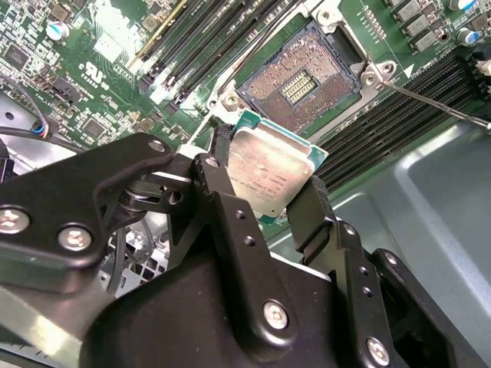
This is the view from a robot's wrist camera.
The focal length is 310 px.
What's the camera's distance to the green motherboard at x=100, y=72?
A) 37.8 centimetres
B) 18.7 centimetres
B

